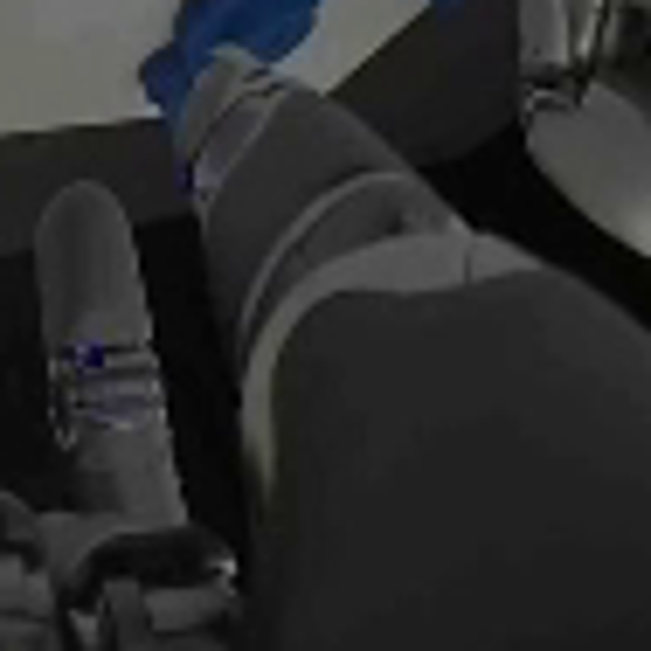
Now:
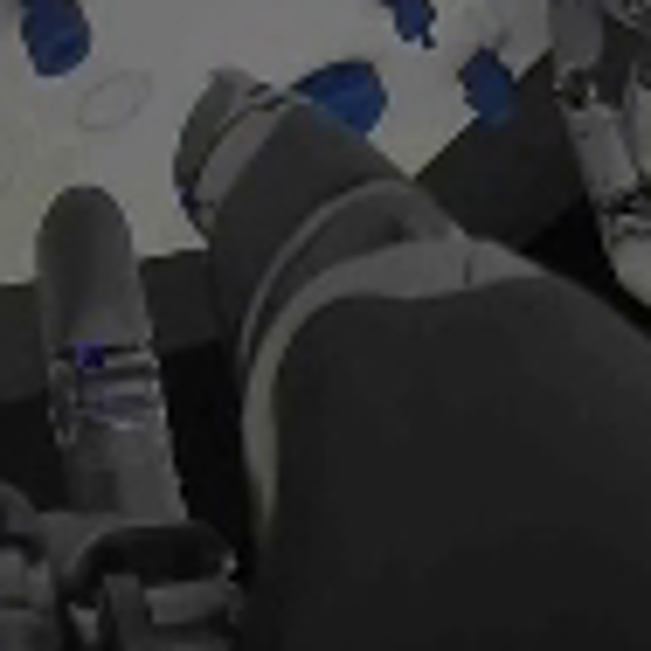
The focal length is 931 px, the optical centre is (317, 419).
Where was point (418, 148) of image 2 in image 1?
[369, 34]
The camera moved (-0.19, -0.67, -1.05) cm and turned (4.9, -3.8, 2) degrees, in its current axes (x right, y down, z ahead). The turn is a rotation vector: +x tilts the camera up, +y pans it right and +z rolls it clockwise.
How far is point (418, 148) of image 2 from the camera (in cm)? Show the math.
In image 1: (369, 34)
Lens distortion: too large to triangulate
Estimated depth ≈ 45.7 cm
